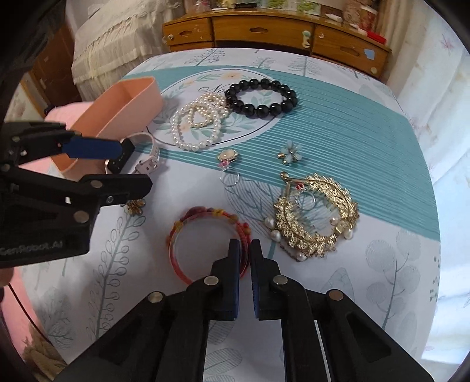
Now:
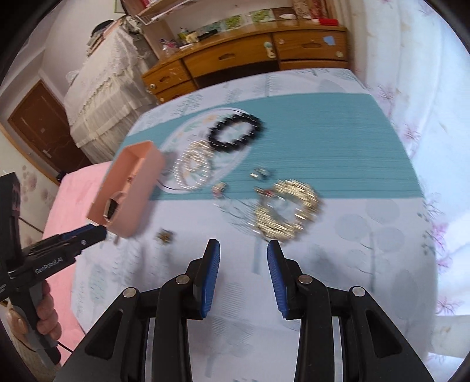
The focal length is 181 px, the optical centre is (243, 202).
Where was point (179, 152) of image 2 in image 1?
[183, 102]
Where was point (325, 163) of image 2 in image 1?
[365, 171]
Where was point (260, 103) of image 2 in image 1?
[294, 79]
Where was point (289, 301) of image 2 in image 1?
on the gripper
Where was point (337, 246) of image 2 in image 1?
[363, 275]
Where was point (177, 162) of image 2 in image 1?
[179, 110]
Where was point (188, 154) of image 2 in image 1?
[195, 104]
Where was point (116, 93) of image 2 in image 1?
[130, 34]
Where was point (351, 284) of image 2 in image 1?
hidden
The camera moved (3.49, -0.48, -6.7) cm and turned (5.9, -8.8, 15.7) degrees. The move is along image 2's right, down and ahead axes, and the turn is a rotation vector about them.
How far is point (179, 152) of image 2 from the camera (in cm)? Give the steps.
In image 1: (183, 102)
Lens distortion: too large to triangulate
Estimated depth ~ 31.1 cm
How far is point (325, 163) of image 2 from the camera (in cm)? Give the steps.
In image 1: (365, 171)
Lens distortion: too large to triangulate
Estimated depth ~ 20.7 cm
